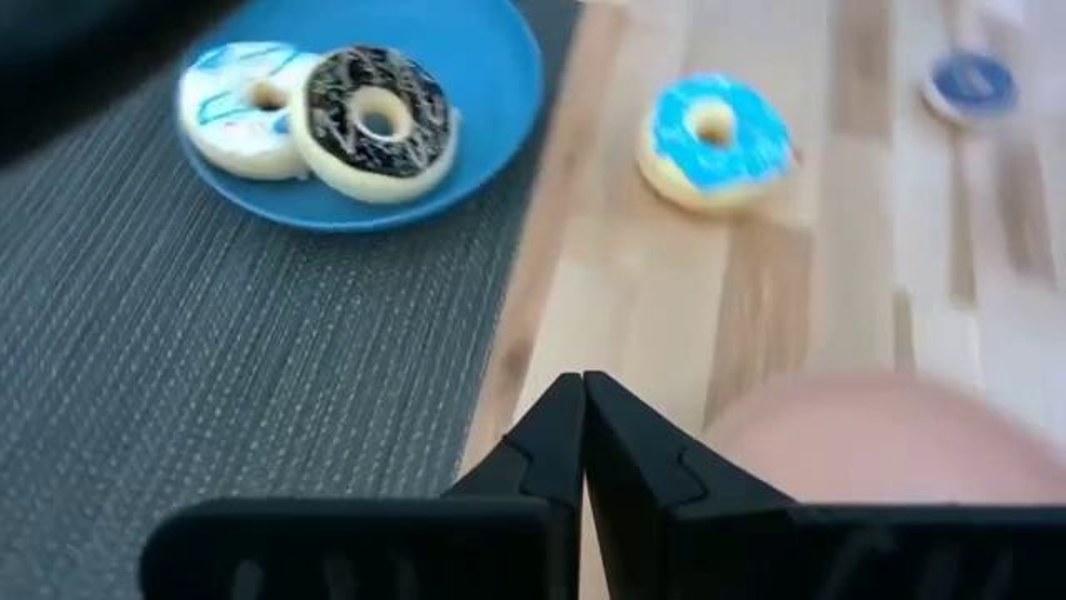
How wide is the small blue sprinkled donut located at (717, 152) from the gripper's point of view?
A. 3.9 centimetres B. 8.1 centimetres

B.

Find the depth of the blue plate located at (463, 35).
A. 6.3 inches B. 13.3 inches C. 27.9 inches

B.

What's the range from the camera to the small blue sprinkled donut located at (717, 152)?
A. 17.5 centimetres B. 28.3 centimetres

B.

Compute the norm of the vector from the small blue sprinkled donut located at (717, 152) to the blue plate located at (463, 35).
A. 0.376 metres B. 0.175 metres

B.

